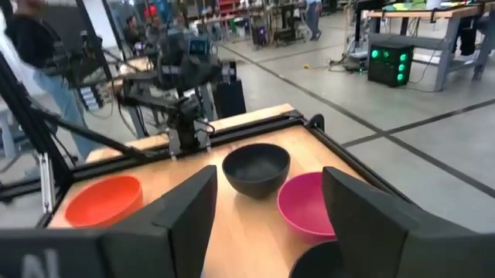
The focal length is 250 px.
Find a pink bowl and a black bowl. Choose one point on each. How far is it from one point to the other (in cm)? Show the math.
Pink bowl: pixel (299, 199), depth ≈ 48.0 cm
Black bowl: pixel (255, 165), depth ≈ 61.2 cm
Gap across the image ≈ 9.5 cm
Depth gap = 61.2 - 48.0 = 13.2 cm
Distance = √(gap across the image² + depth gap²) = √(9.5² + 13.2²) = 16.3 cm
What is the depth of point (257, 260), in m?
0.420
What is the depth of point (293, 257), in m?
0.416
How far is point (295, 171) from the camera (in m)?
0.621
